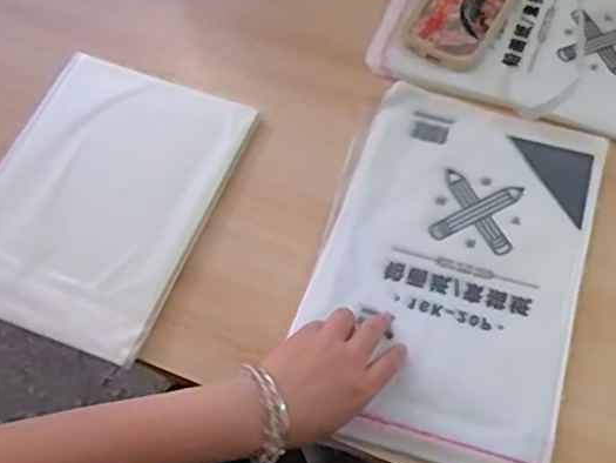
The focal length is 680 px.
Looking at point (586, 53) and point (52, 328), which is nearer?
point (52, 328)

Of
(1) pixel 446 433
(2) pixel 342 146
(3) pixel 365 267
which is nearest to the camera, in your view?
(1) pixel 446 433

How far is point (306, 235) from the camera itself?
596 mm

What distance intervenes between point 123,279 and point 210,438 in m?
0.19

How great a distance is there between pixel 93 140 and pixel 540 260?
41.0 cm

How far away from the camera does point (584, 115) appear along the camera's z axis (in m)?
0.63

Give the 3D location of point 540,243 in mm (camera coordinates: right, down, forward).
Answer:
(200, 10, 575)

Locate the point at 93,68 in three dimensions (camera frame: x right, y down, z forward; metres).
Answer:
(-0.204, -0.155, 0.678)

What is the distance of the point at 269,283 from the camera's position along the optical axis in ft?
1.89

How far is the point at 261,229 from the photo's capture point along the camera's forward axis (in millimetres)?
602

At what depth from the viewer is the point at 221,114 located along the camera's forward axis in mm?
644

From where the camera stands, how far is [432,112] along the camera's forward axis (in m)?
0.64

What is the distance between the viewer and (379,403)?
0.52 m

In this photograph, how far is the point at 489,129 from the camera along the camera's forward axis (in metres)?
0.63

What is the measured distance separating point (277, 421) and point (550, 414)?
0.22 metres

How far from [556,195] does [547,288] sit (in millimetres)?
91

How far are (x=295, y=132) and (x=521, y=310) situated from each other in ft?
0.86

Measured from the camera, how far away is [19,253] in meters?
0.57

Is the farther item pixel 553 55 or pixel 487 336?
pixel 553 55

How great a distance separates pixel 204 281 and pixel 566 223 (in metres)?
0.31

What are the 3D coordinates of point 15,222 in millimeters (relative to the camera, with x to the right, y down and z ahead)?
(-240, -7, 590)

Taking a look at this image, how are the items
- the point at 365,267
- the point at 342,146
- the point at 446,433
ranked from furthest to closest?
the point at 342,146, the point at 365,267, the point at 446,433

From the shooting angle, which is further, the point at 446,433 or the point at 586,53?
the point at 586,53
